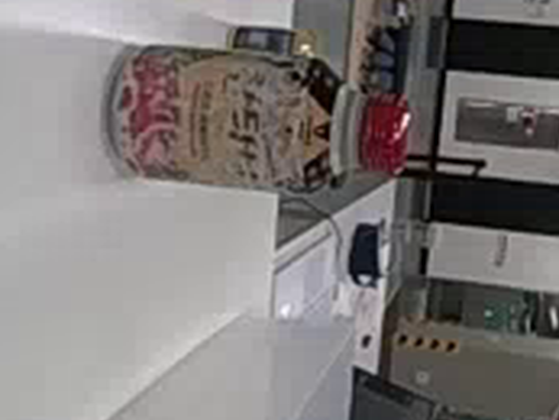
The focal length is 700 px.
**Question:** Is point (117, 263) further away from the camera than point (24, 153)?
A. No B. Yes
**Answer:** B. Yes

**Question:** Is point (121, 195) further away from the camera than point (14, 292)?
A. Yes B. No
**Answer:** A. Yes

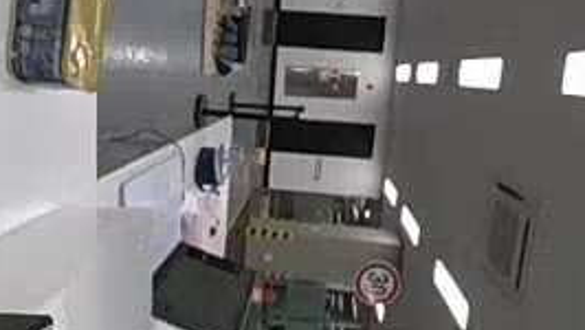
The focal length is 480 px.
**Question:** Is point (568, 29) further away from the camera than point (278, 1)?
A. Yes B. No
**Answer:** B. No

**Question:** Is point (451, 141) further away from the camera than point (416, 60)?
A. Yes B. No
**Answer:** B. No

